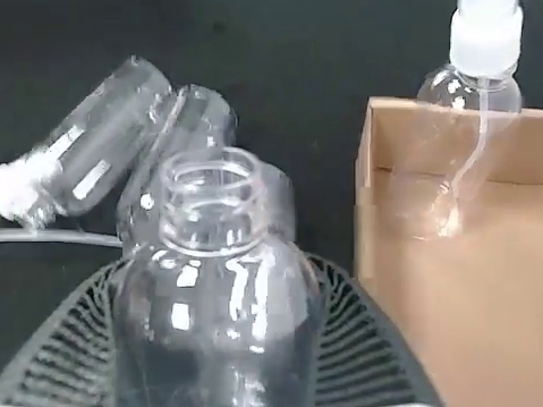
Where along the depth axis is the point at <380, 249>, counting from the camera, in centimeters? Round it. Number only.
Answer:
26
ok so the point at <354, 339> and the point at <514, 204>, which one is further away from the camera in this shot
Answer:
point at <514, 204>
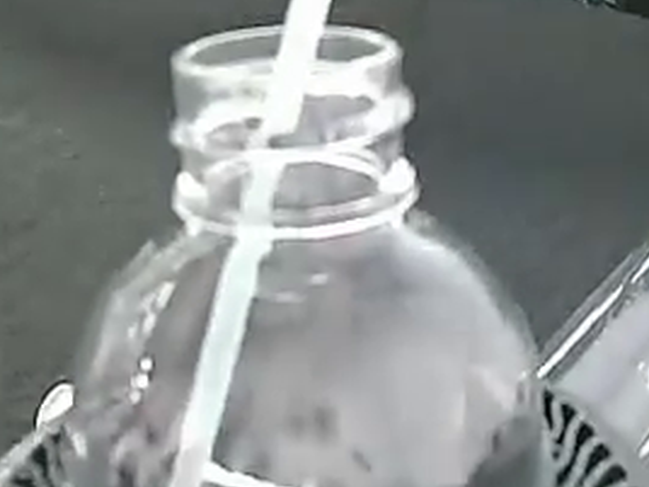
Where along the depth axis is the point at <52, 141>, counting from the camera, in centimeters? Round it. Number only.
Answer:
40
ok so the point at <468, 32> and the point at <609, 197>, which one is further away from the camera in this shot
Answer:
point at <468, 32>
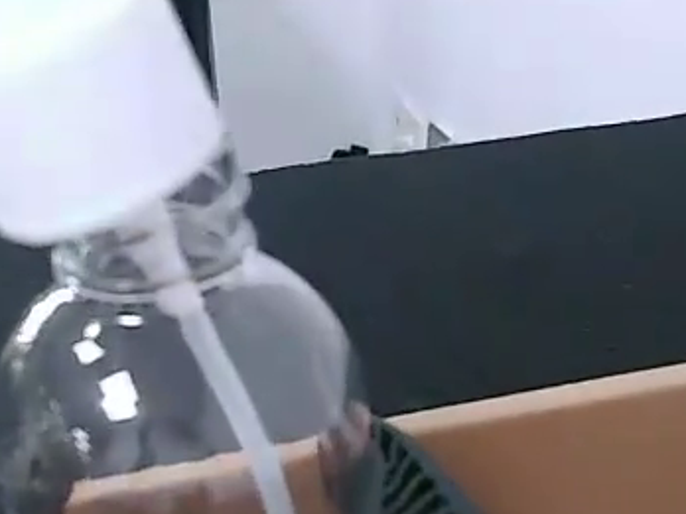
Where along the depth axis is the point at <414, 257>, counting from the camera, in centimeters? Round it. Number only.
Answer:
27
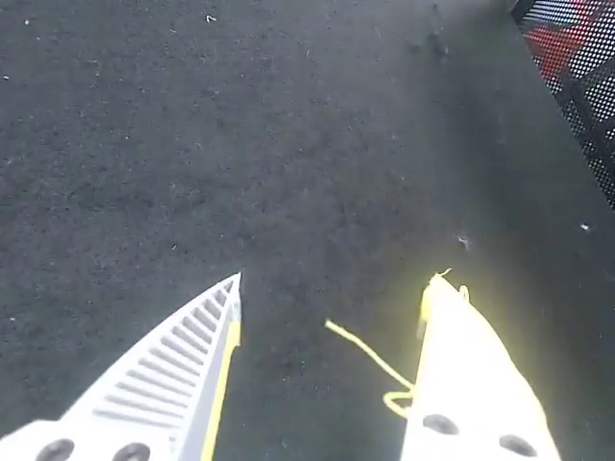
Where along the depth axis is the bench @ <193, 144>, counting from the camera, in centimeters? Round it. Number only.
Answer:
24
